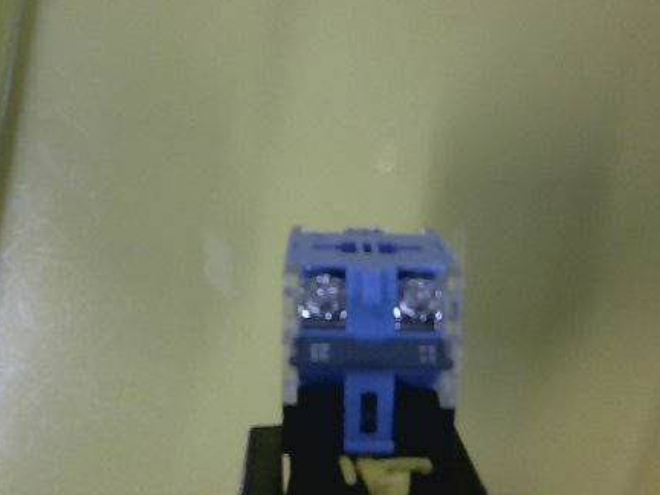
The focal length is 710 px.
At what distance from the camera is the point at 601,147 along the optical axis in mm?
199

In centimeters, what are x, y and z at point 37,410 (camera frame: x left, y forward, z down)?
(9.0, 21.6, 5.0)

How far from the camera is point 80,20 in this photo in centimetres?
19.0

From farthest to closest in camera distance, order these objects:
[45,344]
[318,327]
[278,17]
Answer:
[45,344] > [278,17] > [318,327]

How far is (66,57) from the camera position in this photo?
0.19 metres

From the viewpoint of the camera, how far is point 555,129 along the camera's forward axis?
197 millimetres

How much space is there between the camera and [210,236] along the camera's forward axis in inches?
8.03

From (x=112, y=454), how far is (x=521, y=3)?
179 millimetres

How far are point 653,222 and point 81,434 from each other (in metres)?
0.18

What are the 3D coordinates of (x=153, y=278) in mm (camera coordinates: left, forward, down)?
(52, 207, 9)

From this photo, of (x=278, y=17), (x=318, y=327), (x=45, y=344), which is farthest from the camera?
(x=45, y=344)

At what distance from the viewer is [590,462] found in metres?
0.22

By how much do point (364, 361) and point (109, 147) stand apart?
10.7cm

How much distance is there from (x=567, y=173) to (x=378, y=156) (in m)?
0.05

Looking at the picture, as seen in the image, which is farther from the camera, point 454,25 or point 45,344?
point 45,344

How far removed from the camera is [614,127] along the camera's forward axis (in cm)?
19.7

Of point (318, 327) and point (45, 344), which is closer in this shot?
point (318, 327)

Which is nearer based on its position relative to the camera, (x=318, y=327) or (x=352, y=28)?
(x=318, y=327)

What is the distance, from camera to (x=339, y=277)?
0.453 feet

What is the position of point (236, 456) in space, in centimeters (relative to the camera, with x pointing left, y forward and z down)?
(2.9, 22.0, 6.4)

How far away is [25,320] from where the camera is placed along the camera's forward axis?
8.25 inches

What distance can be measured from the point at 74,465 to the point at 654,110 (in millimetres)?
201

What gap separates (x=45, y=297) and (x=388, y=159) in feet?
0.36
